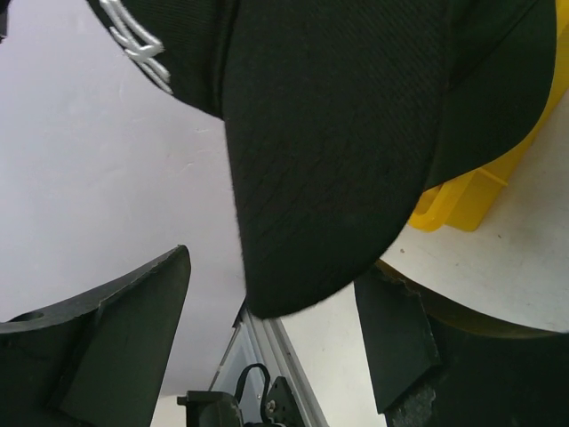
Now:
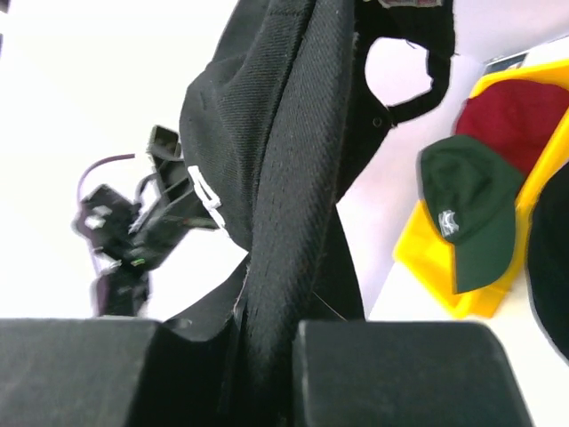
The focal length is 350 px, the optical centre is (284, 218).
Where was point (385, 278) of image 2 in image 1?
hidden
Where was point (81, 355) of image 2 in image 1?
on the gripper
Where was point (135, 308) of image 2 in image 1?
out of view
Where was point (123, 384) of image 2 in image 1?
on the gripper
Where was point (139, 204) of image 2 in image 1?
out of view
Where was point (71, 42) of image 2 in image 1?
out of view
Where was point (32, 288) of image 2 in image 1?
out of view
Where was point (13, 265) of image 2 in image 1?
out of view
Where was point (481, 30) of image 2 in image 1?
out of view
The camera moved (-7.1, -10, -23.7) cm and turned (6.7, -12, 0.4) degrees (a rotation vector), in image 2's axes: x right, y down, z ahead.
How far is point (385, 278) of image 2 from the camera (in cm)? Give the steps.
Same point in image 1: hidden, so can't triangulate
Depth ≈ 85.0 cm
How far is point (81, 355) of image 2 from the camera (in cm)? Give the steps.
Same point in image 1: it moves with the camera, so can't triangulate
Depth ≈ 3.2 cm
